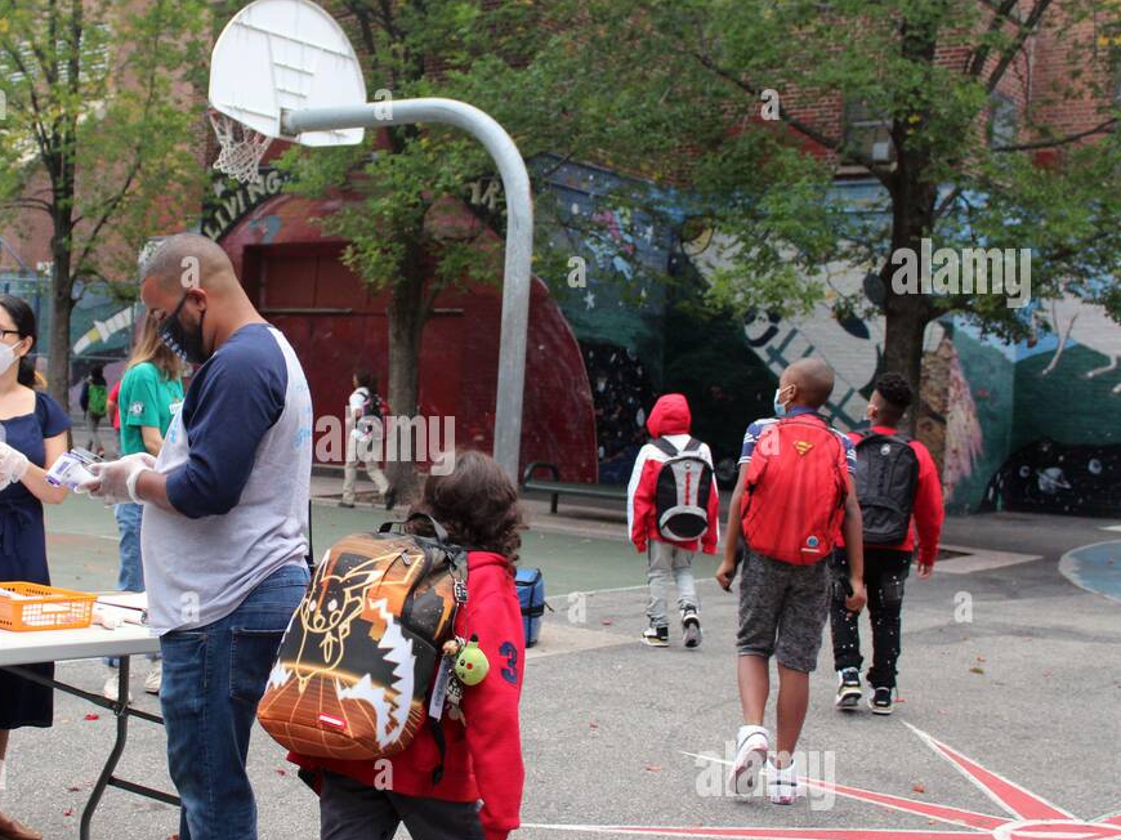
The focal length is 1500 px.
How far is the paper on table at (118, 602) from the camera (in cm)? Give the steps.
Edges: (96, 601), (146, 602)
True span ≈ 17.6 cm
Span in pixels = √((146 - 96)² + (602 - 601)²) = 50 px
Distance = focal length · true span / span in pixels = 1500 · 17.6 / 50 = 528.0 cm
